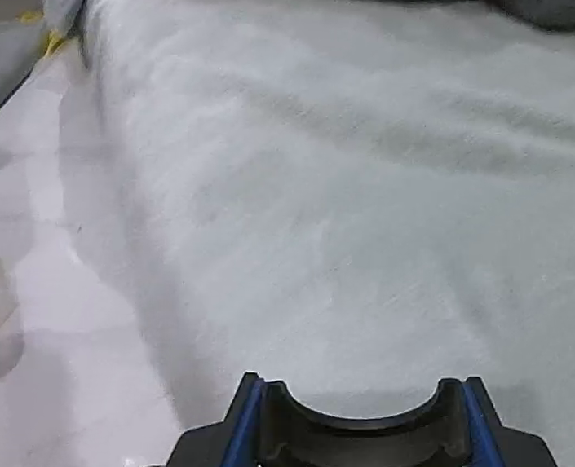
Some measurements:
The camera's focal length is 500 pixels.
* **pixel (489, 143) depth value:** 8.8 inches
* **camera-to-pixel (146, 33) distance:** 14.0 inches
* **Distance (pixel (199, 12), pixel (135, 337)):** 18.3 inches
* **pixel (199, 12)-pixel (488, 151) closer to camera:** pixel (488, 151)
